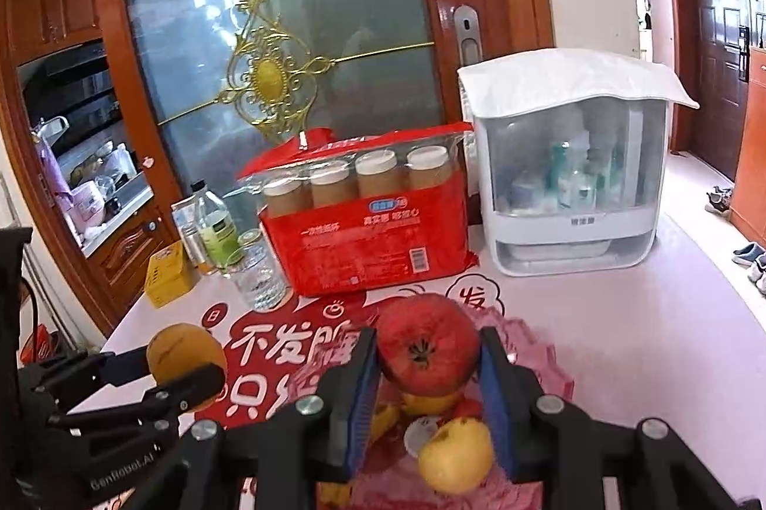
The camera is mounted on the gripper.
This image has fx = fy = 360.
Input: What's the actual width across the red apple at (428, 341) in mm? Answer in JSON.
Output: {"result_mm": 30}
